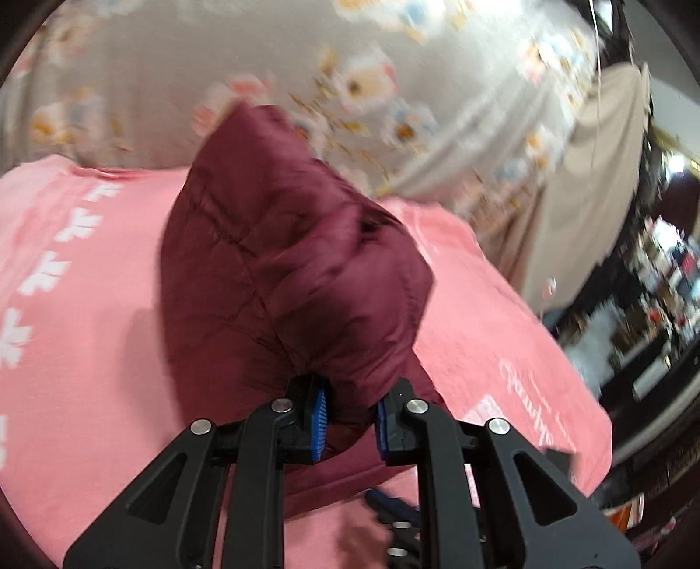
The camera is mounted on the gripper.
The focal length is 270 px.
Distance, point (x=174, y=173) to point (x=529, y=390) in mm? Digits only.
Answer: 924
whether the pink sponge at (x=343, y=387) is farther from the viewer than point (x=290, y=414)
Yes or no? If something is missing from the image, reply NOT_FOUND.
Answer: NOT_FOUND
